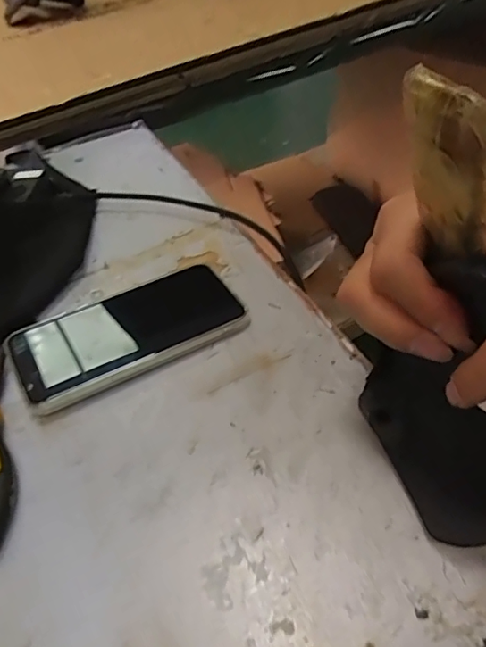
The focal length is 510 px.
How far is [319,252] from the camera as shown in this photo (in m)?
1.268

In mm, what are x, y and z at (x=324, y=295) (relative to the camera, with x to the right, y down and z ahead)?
(217, -63, 1383)

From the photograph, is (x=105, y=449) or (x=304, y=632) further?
(x=105, y=449)

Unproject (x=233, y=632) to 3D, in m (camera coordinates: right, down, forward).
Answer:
(-0.005, 0.147, 0.227)

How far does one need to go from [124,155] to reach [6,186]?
0.508ft

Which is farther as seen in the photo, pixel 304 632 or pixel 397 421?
pixel 397 421

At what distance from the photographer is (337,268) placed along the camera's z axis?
4.660ft

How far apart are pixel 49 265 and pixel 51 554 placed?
0.826 ft

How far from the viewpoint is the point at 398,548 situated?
9.88 inches

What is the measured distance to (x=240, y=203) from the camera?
1.281 m

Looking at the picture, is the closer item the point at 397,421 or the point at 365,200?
the point at 397,421

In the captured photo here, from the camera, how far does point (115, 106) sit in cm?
64.3

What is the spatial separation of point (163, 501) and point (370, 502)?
115 mm

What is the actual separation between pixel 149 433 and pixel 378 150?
1.553 meters

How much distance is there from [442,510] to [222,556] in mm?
114

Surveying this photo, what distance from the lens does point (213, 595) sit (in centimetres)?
24.0

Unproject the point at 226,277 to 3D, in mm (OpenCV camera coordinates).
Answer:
(-14, -33, 413)

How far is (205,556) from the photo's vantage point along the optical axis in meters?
0.253

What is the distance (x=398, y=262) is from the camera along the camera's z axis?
232 mm

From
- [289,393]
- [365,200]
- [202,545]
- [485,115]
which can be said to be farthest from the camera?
[365,200]

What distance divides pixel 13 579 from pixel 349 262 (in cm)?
130.0

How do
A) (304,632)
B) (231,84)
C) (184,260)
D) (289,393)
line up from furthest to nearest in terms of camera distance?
(231,84) > (184,260) > (289,393) > (304,632)

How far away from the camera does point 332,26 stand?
2.501ft
